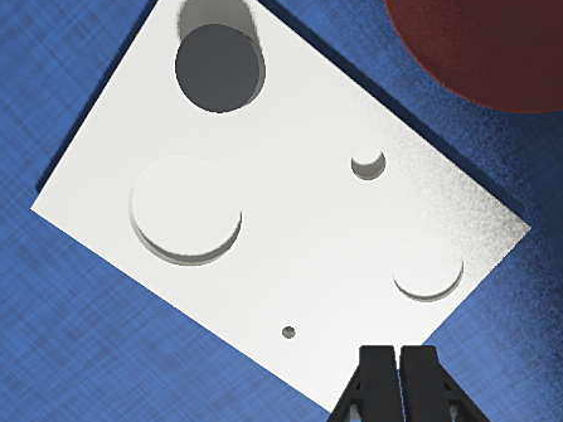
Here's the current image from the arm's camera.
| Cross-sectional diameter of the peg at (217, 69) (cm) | 3.2 |
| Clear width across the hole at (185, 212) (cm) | 5.3 |
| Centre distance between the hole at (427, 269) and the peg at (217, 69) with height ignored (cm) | 12.6 |
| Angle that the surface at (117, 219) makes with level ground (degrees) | 0 |
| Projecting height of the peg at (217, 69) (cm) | 2.2 |
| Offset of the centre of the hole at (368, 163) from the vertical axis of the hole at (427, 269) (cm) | 5.8 |
